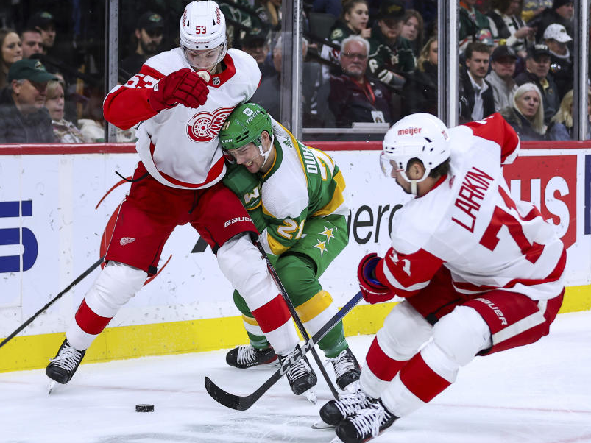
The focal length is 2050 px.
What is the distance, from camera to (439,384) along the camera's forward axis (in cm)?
529

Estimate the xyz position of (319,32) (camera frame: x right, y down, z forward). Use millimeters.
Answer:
(116, -934, 10120)

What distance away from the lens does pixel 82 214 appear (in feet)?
26.9

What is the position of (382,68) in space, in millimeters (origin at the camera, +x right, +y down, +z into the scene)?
(453, -800, 10708)

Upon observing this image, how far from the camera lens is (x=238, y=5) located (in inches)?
381

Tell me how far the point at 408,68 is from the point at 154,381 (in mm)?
3719

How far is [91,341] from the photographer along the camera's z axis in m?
7.17

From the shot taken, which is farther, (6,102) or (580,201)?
(580,201)

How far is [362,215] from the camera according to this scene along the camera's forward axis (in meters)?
9.78

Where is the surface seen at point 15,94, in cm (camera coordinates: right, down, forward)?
(-115, -52, 846)

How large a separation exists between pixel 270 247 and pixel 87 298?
2.21 ft

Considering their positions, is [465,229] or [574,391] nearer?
[465,229]

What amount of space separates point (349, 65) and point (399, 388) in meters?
5.22

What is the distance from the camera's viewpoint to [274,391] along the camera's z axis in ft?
23.6

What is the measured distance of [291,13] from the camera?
389 inches

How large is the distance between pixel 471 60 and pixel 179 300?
3.18 metres

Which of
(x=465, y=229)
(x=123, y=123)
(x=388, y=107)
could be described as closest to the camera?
(x=465, y=229)

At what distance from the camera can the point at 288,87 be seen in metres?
9.89

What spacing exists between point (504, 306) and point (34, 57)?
11.9 feet

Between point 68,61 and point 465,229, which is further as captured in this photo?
point 68,61

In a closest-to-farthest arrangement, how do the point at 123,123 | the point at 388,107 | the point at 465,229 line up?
the point at 465,229 → the point at 123,123 → the point at 388,107

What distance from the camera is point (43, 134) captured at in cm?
849

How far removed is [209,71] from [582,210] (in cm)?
507
